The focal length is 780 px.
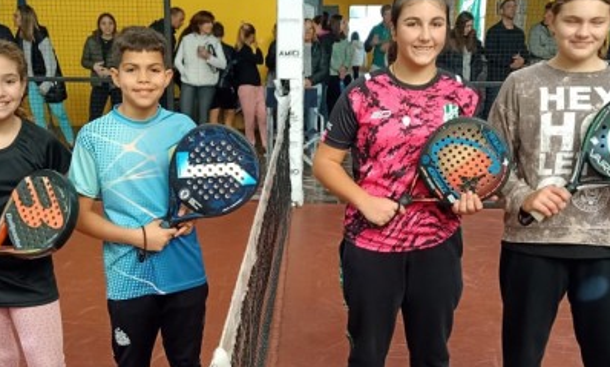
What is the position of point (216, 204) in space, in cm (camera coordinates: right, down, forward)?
(-27, 7, 237)

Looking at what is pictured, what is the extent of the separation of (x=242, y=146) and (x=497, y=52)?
697cm

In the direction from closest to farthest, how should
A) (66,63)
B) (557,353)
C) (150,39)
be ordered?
1. (150,39)
2. (557,353)
3. (66,63)

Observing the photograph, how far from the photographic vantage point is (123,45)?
7.82ft

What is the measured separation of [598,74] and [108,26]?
7.44m

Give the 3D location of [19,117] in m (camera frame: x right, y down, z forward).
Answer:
(-0.95, -0.22, 2.61)

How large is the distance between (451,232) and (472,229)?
383 centimetres

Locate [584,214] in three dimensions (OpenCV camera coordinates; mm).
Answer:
(891, 99, 2511)

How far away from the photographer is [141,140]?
243 cm

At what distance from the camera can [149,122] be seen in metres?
2.46

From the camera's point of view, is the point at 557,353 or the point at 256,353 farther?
the point at 557,353

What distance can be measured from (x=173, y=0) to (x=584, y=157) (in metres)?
10.4

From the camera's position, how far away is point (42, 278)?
2.53 metres

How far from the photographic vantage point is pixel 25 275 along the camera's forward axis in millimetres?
2490

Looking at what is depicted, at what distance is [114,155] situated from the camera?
241 centimetres

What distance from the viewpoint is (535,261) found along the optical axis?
2573 millimetres

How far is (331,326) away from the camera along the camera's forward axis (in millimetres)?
4304

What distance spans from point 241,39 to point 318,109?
1.30m

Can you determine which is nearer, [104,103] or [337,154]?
[337,154]

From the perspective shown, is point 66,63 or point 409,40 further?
point 66,63

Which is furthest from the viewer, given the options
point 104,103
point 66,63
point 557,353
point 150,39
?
point 66,63

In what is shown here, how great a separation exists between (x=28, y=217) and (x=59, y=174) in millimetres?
156

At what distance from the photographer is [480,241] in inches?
237
